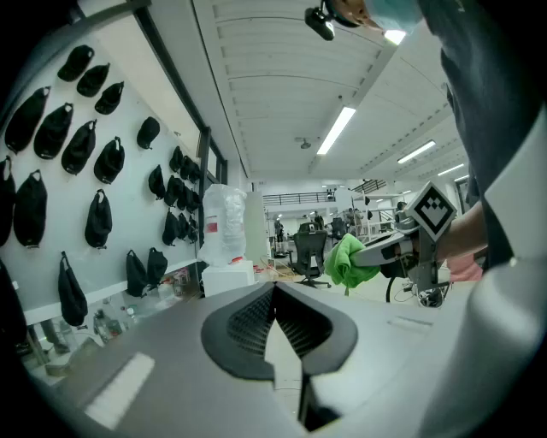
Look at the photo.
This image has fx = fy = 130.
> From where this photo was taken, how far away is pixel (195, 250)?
4.2 feet from the camera.
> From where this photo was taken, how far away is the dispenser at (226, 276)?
2.2 feet from the camera.
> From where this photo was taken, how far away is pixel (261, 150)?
9.3 feet from the camera.
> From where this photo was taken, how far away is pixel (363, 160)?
10.9 feet from the camera.
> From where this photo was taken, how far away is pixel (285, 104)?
5.3 feet from the camera.
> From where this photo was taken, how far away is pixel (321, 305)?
0.2 feet from the camera.
